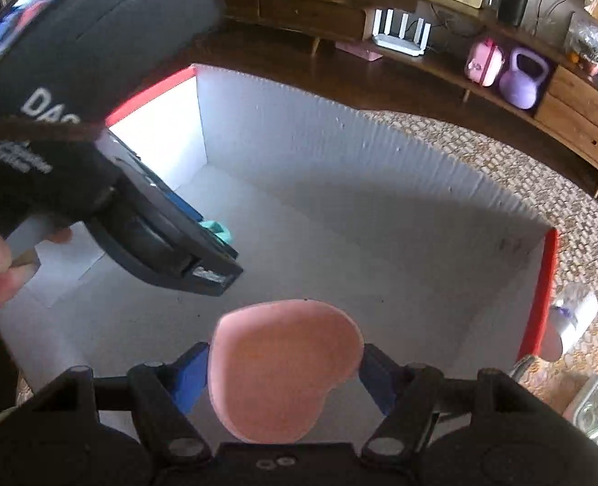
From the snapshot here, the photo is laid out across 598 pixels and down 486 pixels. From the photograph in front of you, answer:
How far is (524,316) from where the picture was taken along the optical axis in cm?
13.1

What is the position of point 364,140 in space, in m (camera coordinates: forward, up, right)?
(0.206, 0.065, 0.041)

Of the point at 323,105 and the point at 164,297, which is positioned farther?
the point at 164,297

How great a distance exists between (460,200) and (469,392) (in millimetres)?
145

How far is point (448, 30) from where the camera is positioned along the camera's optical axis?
1333mm

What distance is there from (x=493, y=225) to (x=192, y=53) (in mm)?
1928

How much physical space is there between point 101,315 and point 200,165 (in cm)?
16.2

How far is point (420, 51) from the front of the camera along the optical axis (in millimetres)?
1329

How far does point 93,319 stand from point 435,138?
394 mm

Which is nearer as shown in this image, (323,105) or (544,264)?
(544,264)

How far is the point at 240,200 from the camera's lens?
286 millimetres

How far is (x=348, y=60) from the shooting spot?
157.6 cm

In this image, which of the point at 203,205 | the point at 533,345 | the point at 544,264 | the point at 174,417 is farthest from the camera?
the point at 203,205

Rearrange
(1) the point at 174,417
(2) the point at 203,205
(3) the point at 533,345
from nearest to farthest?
(1) the point at 174,417 < (3) the point at 533,345 < (2) the point at 203,205

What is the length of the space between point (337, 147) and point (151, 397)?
0.19m

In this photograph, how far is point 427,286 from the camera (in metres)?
0.24

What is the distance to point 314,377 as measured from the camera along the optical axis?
0.12m

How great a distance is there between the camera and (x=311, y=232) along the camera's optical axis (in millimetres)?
269

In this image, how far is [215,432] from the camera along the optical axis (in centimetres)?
17.5

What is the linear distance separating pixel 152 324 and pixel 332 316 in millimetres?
143

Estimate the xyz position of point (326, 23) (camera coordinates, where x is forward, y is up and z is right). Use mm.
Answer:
(1369, 1048, 140)

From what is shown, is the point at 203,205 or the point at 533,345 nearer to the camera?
the point at 533,345

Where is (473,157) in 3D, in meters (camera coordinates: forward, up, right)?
(0.355, 0.104, 0.206)
